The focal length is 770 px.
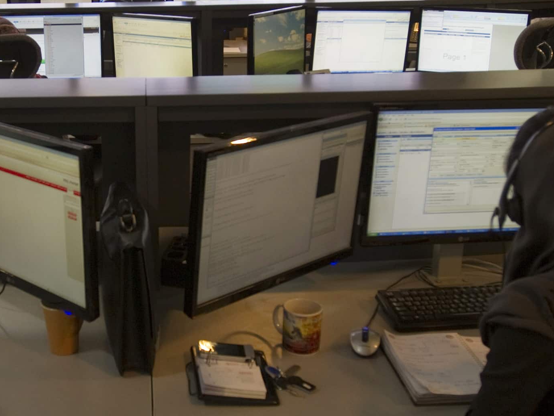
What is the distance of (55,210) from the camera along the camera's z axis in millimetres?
1387

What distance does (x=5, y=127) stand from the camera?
1.38 m

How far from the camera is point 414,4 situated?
365cm

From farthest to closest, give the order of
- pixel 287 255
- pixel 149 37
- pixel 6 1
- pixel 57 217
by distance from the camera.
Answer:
1. pixel 6 1
2. pixel 149 37
3. pixel 287 255
4. pixel 57 217

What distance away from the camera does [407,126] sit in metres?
1.70

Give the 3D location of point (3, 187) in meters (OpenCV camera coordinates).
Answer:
(-0.53, -0.04, 1.45)

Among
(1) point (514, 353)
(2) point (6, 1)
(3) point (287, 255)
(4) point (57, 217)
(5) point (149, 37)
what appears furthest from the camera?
(2) point (6, 1)

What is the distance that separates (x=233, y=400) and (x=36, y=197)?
0.52 metres

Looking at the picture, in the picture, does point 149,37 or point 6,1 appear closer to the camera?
point 149,37

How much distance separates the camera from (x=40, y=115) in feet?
5.40

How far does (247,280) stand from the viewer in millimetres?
1588

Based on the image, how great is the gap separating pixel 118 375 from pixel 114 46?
2289 millimetres

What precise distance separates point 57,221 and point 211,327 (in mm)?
419

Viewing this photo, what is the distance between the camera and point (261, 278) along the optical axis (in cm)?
161

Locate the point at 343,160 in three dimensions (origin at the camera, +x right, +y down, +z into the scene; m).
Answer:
(0.13, -0.10, 1.66)

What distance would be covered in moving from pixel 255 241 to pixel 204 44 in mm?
2247

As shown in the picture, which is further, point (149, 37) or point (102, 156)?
point (149, 37)

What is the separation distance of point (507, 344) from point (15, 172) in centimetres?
89

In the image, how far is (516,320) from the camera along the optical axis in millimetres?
1140

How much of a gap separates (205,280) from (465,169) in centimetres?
65

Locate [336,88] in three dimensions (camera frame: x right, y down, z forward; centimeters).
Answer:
(12, -26, 172)

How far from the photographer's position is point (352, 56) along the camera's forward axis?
3.65 m

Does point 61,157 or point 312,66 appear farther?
point 312,66
